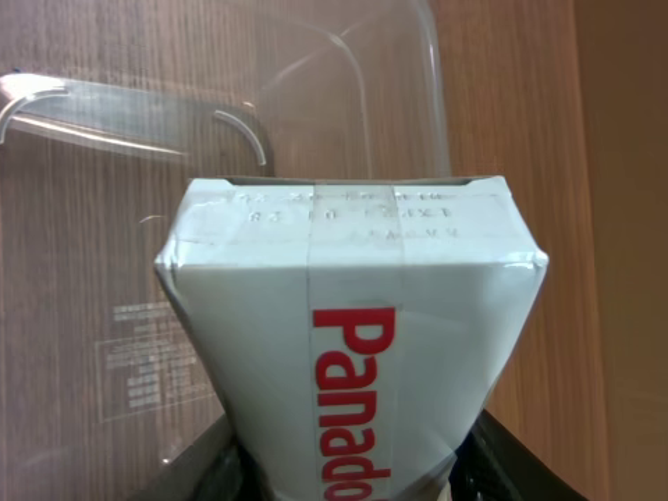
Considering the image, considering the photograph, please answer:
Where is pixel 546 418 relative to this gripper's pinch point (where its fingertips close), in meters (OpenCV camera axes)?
(0.166, 0.102, 0.259)

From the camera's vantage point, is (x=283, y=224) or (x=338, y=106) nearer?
(x=283, y=224)

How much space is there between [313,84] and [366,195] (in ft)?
0.62

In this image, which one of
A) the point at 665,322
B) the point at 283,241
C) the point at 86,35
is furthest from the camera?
the point at 665,322

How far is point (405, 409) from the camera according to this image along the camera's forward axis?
0.07 m

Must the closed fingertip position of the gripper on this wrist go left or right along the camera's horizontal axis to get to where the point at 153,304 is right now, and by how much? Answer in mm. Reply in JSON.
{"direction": "left", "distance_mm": 79}

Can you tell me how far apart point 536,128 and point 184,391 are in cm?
33.6

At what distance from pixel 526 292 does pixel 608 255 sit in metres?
0.39

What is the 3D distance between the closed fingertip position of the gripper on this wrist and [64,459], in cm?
13.2

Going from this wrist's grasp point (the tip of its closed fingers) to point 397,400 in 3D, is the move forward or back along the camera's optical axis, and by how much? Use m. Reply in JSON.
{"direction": "back", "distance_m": 0.026}

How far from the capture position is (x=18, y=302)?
0.16m

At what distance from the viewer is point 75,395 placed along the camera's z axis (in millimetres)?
171

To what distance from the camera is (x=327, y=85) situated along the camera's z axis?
0.25 meters

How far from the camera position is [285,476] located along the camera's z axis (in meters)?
0.07

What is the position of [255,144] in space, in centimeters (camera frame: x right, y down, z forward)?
(-3.7, -5.1, 21.9)

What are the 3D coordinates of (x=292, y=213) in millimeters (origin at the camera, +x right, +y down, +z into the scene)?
(-6, -5, 66)

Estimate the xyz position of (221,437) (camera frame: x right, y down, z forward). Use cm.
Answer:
(-1.7, 2.9, 7.2)

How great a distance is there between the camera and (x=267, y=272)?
2.29 inches

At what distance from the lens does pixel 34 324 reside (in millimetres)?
165

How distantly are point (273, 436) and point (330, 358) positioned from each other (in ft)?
0.06

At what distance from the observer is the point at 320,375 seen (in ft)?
0.21

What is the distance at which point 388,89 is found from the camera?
27.4 cm

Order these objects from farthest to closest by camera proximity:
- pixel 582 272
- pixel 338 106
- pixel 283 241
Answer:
pixel 582 272 > pixel 338 106 > pixel 283 241

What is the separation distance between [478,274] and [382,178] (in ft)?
0.69

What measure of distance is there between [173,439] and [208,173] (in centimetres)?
11.3

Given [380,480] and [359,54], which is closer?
[380,480]

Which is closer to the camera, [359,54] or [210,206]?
[210,206]
